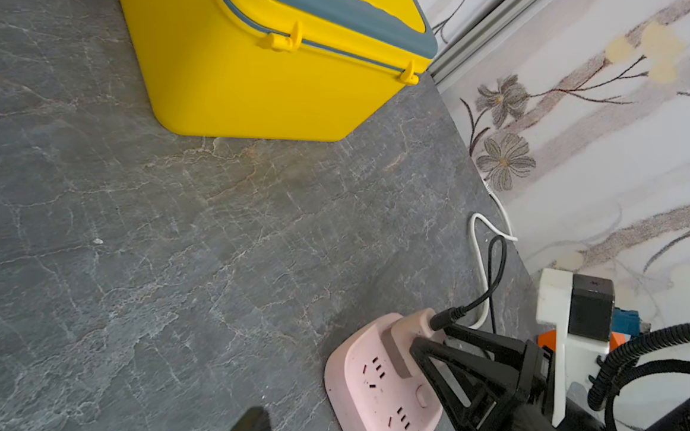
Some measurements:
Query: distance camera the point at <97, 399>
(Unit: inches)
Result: 9.2 inches
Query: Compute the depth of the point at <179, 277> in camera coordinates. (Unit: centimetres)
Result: 28.8 centimetres
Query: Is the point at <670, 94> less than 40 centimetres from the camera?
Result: no
